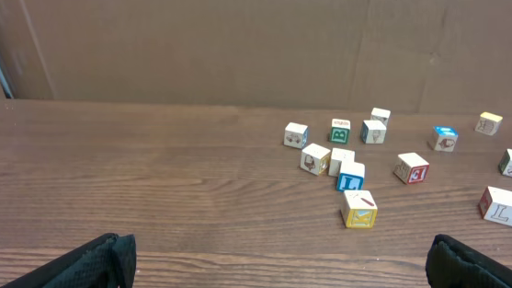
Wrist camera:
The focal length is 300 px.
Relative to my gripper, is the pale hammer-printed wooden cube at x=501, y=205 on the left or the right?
Right.
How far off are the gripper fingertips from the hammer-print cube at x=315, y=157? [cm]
31.9 centimetres.
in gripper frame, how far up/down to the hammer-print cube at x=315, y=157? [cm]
Down: 12.2 centimetres.
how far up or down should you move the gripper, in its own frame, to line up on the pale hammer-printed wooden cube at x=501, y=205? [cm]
Down: 13.8 centimetres.
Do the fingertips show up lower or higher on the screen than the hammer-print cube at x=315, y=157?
Lower.
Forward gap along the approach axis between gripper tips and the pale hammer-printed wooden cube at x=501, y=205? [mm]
203 millimetres.
